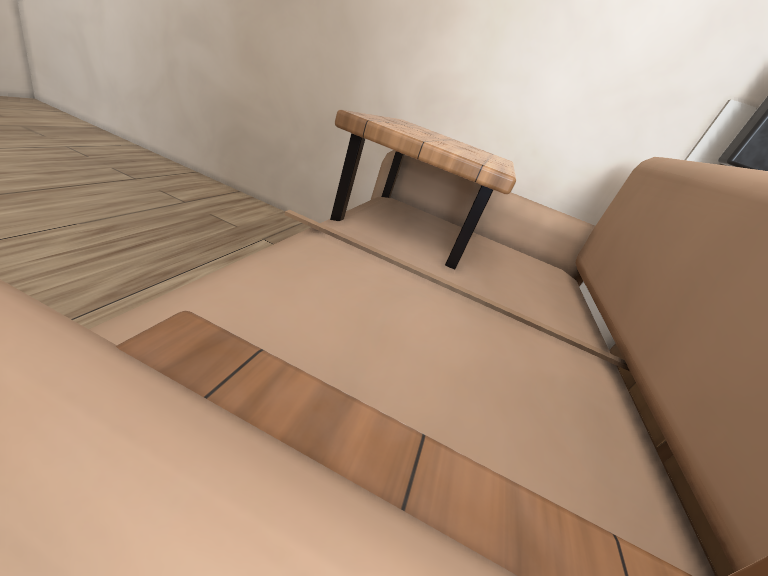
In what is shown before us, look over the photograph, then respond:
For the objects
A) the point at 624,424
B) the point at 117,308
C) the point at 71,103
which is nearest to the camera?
the point at 624,424

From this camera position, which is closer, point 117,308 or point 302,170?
point 117,308

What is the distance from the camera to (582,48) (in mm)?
1145

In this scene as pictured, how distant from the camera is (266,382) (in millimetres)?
239

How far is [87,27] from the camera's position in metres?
1.728

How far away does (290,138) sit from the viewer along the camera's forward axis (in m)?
1.609

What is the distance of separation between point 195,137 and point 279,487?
2076mm

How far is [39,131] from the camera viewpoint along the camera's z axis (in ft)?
5.446

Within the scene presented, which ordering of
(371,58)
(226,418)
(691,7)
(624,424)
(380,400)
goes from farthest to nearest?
(371,58), (691,7), (624,424), (380,400), (226,418)

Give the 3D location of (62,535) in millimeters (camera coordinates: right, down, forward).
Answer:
(-121, 93, 126)

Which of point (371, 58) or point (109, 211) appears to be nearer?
point (109, 211)

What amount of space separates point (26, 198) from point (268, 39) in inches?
43.72

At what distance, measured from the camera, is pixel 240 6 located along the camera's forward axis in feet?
4.750

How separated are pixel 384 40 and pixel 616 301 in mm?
1265

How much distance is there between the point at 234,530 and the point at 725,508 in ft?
1.740

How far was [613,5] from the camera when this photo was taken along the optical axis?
1080mm

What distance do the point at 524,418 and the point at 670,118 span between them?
1.272 meters

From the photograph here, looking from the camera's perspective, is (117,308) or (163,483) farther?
(117,308)

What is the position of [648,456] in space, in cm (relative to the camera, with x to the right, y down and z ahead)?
(40.3, 25.6, 51.0)

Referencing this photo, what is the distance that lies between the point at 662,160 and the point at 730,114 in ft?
1.353

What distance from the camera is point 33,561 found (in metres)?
0.122

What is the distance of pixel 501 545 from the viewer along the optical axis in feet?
0.641

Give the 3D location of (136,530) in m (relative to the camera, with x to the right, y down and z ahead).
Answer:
(-0.097, 0.095, 0.132)
